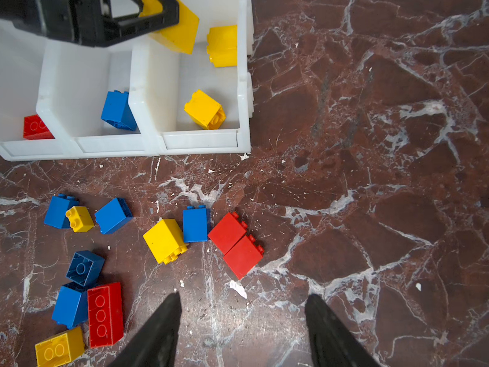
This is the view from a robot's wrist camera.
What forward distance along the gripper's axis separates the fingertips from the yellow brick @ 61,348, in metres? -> 0.081
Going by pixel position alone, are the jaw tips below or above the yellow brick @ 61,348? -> Above
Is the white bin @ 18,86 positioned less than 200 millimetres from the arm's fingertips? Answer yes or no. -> No
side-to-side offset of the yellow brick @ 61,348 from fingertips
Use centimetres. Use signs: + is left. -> 22.8
